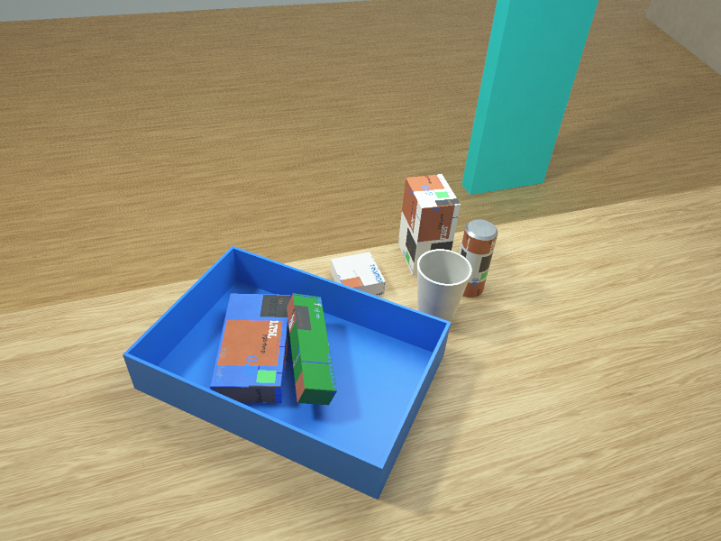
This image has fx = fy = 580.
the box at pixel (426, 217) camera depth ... 95 cm
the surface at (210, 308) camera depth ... 94 cm
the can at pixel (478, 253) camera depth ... 93 cm
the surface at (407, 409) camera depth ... 73 cm
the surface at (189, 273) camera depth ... 237 cm
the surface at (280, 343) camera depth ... 85 cm
